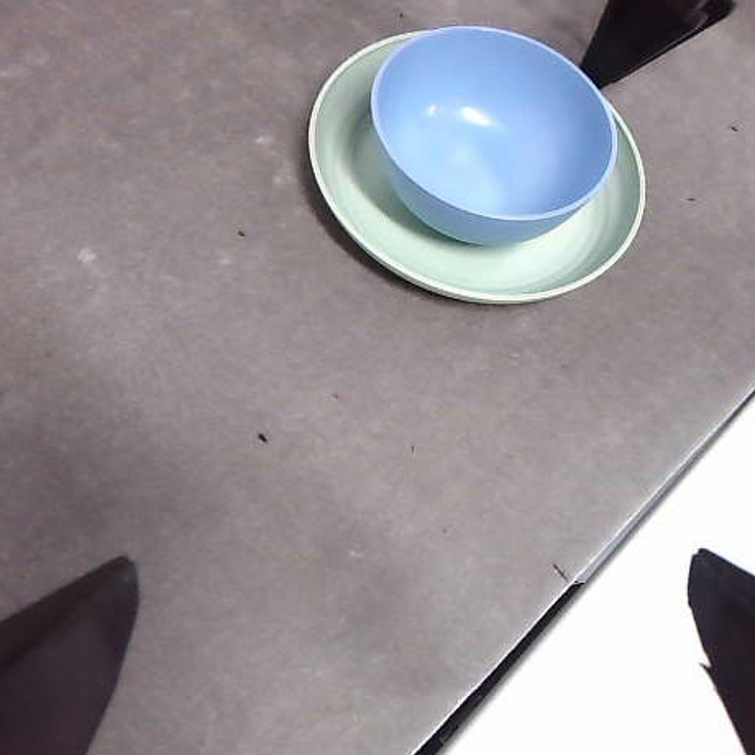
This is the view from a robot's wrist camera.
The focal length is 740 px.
Input: offset fingertips→the blue bowl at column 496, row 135, gripper frame, all three axes
A: right by 49 mm / down by 60 mm / forward by 387 mm B: left by 49 mm / down by 60 mm / forward by 387 mm C: right by 49 mm / up by 60 mm / forward by 387 mm D: left by 49 mm / up by 60 mm / forward by 387 mm
Output: C
Input: What is the Euclidean distance from the gripper fingertips to the green plate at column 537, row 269?
A: 715 mm B: 1545 mm C: 3341 mm D: 331 mm
Output: D
